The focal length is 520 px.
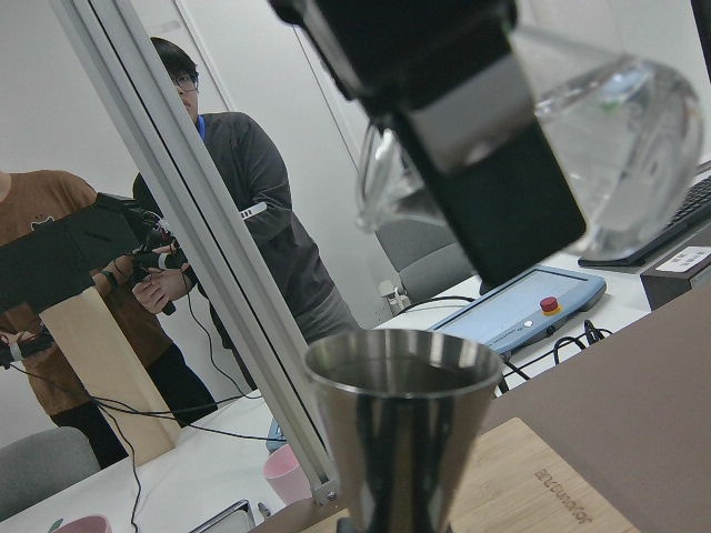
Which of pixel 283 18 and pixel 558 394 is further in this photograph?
pixel 558 394

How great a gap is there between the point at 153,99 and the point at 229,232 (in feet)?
0.443

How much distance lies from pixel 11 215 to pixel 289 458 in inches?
46.93

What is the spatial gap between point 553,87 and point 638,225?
5.7cm

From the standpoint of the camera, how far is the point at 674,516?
0.369m

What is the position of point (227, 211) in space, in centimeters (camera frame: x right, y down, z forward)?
(-12.1, -5.4, 48.5)

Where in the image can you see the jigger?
(399, 433)

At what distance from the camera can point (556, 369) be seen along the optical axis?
23.61 inches

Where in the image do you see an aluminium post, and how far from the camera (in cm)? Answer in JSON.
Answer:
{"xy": [190, 222], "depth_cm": 48.2}

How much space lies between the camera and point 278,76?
2.322 metres

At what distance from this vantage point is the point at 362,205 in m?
0.214

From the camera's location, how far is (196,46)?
222.4cm

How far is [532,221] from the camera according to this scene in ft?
0.477

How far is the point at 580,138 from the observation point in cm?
16.2

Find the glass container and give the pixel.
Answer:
[623,133]

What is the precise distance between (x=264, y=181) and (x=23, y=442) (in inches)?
33.87

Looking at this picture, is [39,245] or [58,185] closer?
[39,245]

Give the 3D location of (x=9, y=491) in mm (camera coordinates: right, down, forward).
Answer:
(-825, 529, 1220)

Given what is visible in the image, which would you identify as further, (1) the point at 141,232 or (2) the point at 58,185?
(2) the point at 58,185

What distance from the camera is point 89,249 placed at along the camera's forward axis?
1.049 m
